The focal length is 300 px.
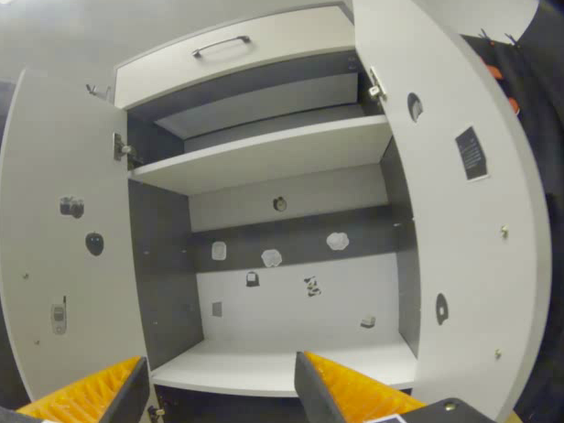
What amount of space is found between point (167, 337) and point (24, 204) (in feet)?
1.49

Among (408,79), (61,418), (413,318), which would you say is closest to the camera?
(61,418)

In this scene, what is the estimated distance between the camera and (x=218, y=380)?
461mm

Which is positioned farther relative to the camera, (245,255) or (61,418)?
(245,255)

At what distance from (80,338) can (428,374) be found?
485 millimetres

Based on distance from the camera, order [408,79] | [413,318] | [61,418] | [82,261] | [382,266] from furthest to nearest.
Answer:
1. [382,266]
2. [413,318]
3. [82,261]
4. [408,79]
5. [61,418]

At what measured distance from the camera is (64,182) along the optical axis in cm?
34.3

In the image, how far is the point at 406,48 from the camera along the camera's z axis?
253 mm

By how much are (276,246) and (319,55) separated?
513 mm

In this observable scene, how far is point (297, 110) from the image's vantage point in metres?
0.74

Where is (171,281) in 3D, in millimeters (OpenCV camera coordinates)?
(-253, 185, 628)

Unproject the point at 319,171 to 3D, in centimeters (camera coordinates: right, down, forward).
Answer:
(9.8, -11.4, 73.4)

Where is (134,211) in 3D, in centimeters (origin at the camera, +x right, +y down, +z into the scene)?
(-28.8, -0.3, 52.4)

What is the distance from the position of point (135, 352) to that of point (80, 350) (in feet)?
0.46

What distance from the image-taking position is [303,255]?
0.72m

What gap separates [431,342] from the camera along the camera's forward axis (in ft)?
1.02

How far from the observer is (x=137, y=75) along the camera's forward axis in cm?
54.7

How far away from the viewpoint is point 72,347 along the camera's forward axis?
0.28 m

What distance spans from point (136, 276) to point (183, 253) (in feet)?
0.72

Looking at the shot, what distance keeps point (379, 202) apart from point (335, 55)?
1.284 feet

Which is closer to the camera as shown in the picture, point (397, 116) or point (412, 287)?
point (397, 116)

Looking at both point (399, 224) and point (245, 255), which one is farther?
point (245, 255)

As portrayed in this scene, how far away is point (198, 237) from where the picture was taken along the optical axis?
78.1 centimetres
